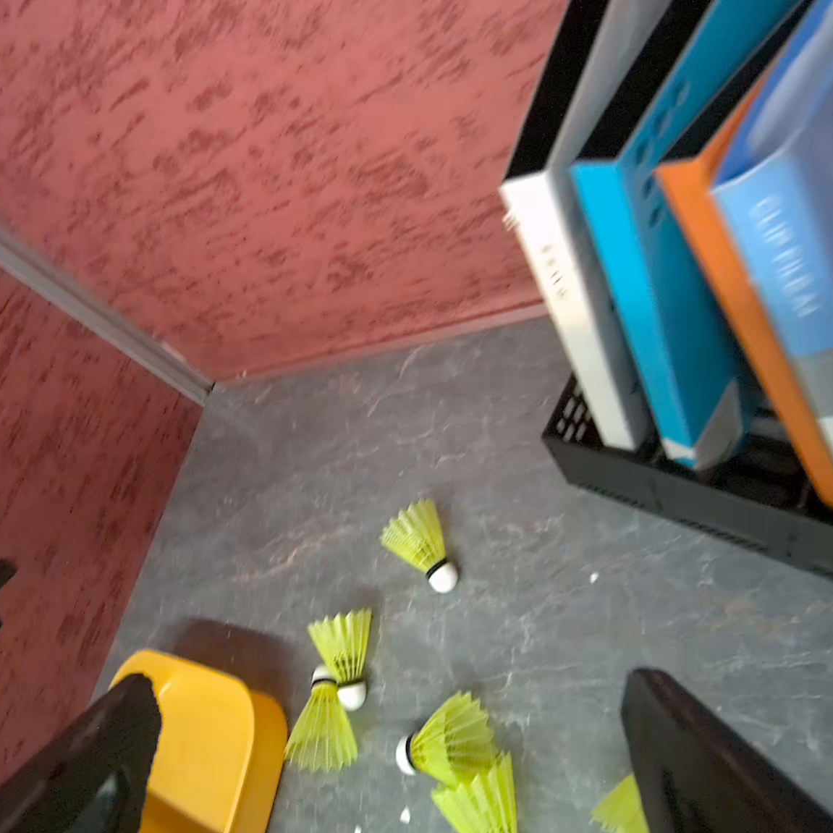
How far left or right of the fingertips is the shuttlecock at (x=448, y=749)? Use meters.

0.045 m to the right

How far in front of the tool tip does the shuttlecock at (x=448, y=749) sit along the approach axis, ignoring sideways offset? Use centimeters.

Approx. 17.3 cm

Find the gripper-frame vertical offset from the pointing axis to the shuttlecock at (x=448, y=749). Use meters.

0.293 m down

